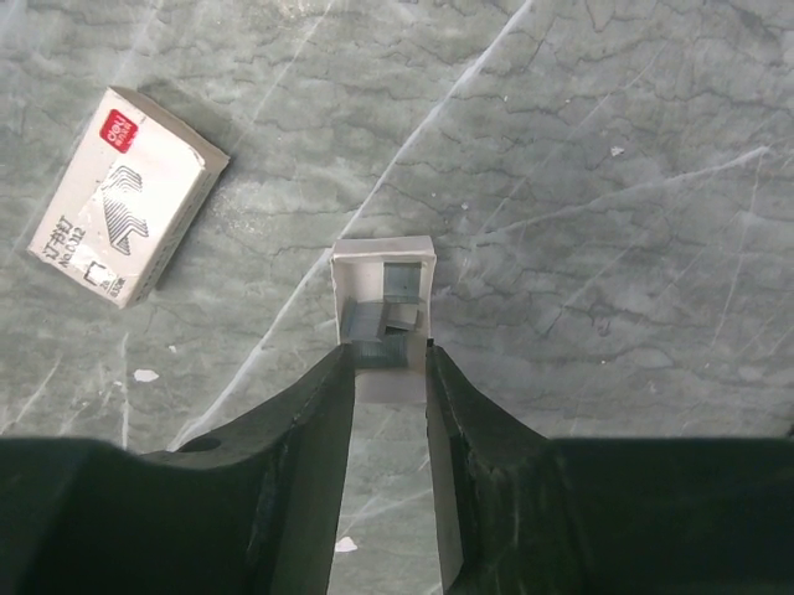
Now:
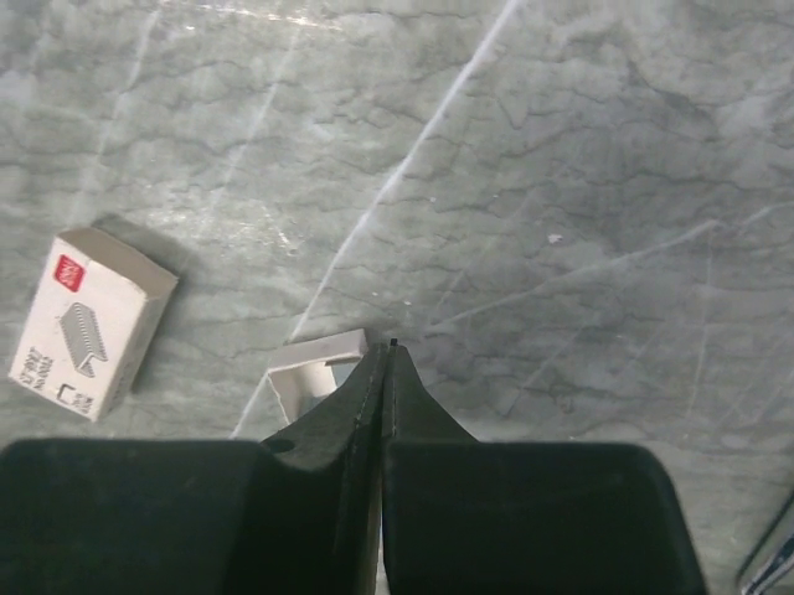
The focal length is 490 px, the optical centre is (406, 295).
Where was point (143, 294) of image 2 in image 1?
[201, 161]
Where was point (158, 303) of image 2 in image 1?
[209, 179]
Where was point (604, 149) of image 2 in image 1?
[676, 63]
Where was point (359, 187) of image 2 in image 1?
[434, 77]
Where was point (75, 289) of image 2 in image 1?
[123, 150]
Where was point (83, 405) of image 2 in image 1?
[113, 288]
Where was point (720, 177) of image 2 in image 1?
[777, 104]
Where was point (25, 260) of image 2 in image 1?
[54, 125]
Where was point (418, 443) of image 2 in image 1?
on the gripper
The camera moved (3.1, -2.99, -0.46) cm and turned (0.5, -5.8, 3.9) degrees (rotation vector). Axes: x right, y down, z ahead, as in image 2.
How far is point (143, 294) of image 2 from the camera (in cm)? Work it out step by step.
In image 1: (201, 161)
Lens distortion: small
Corrected for the turn = (201, 161) rotated by (-0.5, 5.8, -3.9) degrees = (249, 182)
Shift in y = 182 - 294 = -112 px
Pixels from centre = 182 - 295 = -113 px
Depth = (focal length * move down - pixels from centre * move ahead) / shift = (490 * (-2.99) - (-113) * (-0.46)) / (-112) = (-1465.1 - 51.98) / (-112) = -1517.08 / (-112) = 13.5 cm
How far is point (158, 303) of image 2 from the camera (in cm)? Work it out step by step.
In image 1: (209, 179)
Lens distortion: small
Corrected for the turn = (209, 179) rotated by (-0.5, 5.8, -3.9) degrees = (258, 199)
Shift in y = 199 - 303 = -104 px
Pixels from centre = 199 - 295 = -96 px
Depth = (focal length * move down - pixels from centre * move ahead) / shift = (490 * (-2.99) - (-96) * (-0.46)) / (-104) = (-1465.1 - 44.16) / (-104) = -1509.26 / (-104) = 14.5 cm
